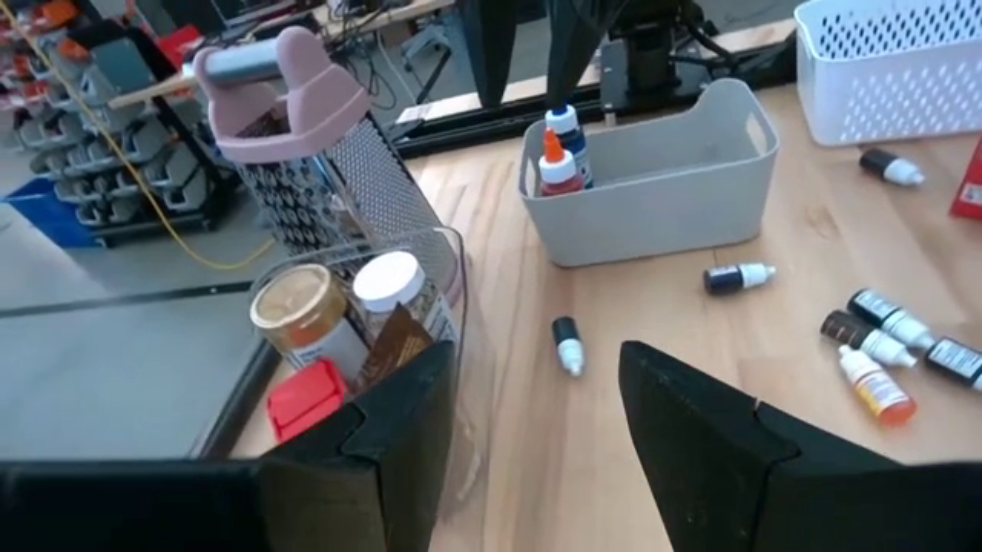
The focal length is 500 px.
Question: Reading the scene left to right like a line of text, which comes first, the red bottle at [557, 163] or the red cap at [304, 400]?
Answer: the red cap

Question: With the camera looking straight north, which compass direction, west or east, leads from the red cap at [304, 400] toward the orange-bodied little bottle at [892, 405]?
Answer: east

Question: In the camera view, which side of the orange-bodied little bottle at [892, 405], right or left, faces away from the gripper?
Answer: right

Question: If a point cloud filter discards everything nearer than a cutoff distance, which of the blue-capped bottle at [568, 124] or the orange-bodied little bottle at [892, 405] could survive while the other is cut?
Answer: the blue-capped bottle

